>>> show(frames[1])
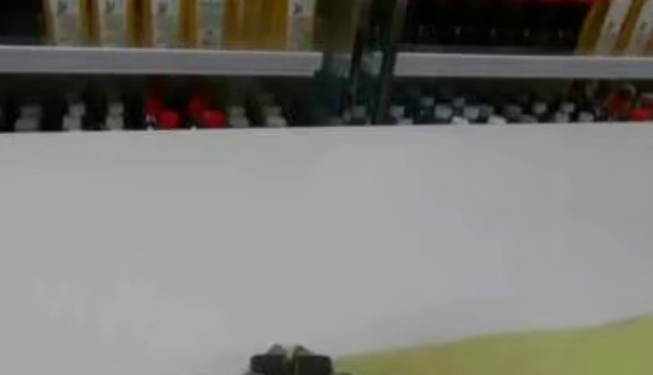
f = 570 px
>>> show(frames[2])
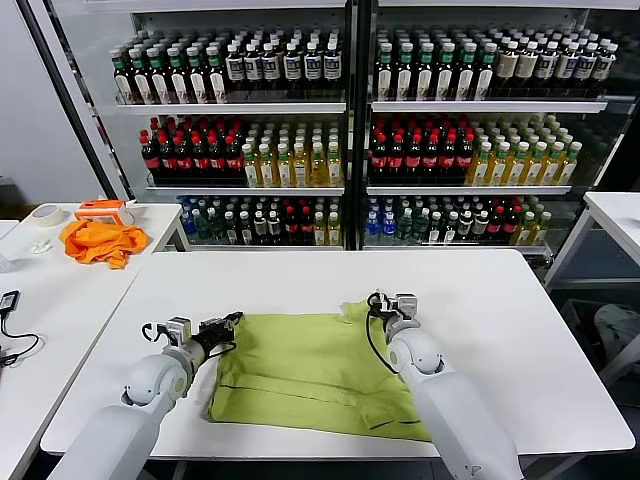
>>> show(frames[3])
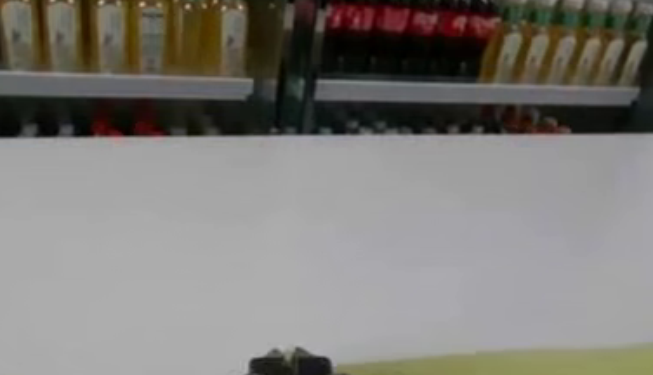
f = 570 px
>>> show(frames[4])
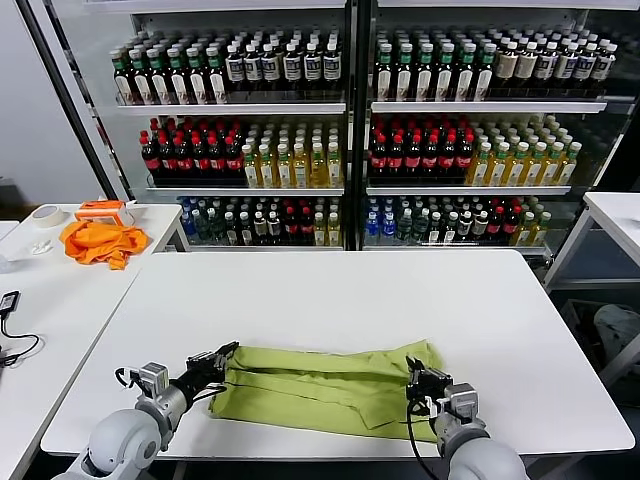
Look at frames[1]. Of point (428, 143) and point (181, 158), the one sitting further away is point (428, 143).
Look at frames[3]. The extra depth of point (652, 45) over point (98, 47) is 53cm.
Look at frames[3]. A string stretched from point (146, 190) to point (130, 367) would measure 19cm.
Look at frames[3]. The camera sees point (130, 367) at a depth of 26cm.
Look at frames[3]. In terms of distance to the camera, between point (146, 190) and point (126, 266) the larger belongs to point (146, 190).
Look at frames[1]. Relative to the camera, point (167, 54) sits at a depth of 86cm.
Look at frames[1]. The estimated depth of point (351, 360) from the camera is 24cm.
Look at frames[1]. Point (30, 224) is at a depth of 28cm.
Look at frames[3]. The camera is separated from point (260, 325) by 30cm.
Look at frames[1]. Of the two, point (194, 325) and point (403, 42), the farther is point (403, 42).
